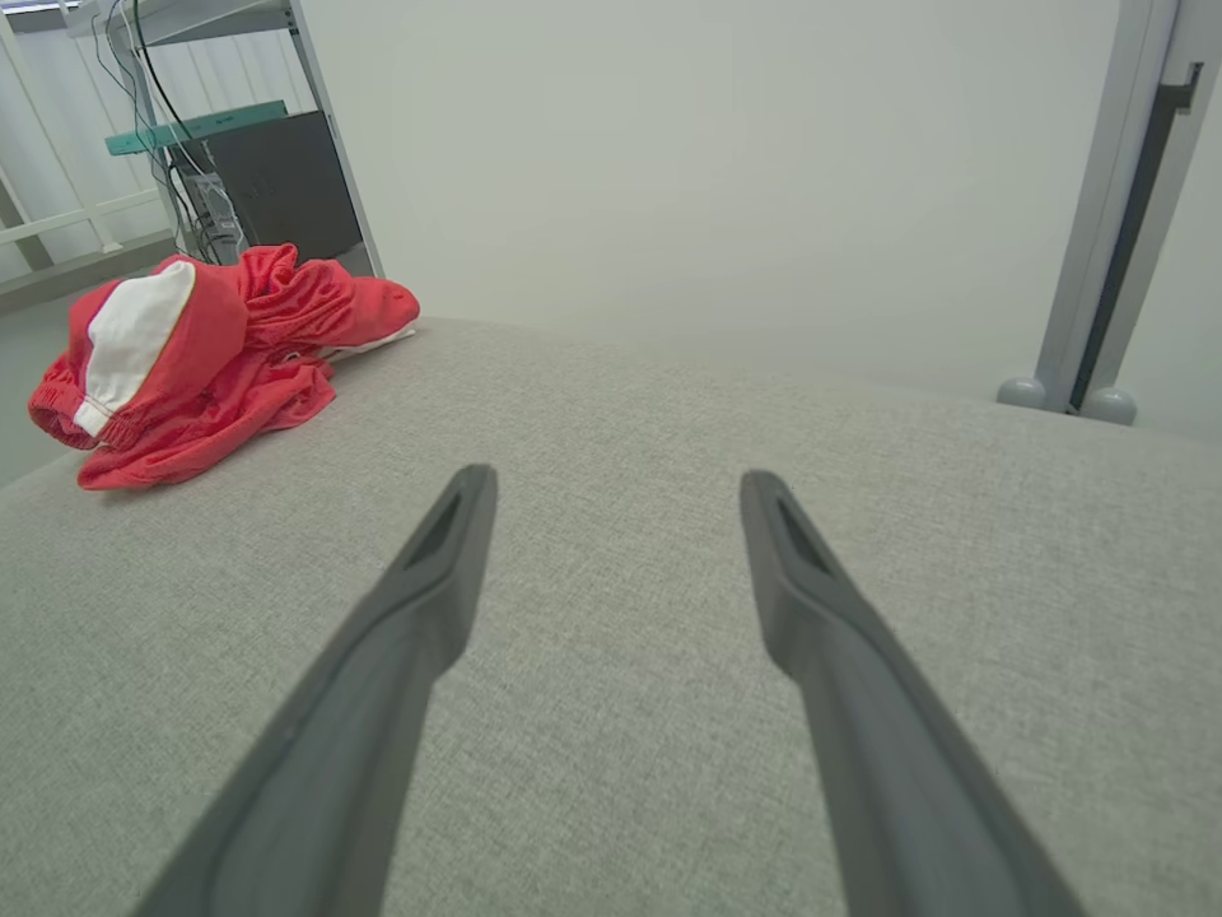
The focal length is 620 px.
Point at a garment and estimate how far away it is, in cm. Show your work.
Location: (190, 371)
Endpoints: (174, 257), (259, 431)
Apparent size = sqrt((259 - 174)^2 + (431 - 257)^2) = 194 px
Actual size ≈ 10.4 cm
Depth = focal length * actual size / apparent size = 620 * 10.4 / 194 = 33.2 cm
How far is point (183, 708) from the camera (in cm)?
21.7
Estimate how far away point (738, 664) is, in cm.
20.0
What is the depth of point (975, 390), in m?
0.60
